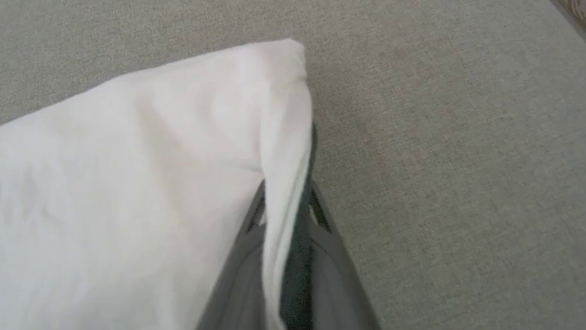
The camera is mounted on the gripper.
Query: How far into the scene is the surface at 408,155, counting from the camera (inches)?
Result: About 6.4 inches
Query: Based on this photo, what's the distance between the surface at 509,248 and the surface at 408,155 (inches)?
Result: About 2.4 inches
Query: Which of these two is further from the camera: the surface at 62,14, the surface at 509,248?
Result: The surface at 62,14
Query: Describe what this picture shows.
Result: A piece of white fabric with a dark underside lies on a plain greyish textured surface, with blurry dark gripper fingers at its edge.
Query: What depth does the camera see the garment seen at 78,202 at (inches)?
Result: About 5.9 inches
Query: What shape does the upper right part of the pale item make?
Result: It comes to a blunt, rounded corner.
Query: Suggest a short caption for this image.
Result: Gripper at the edge of white cloth
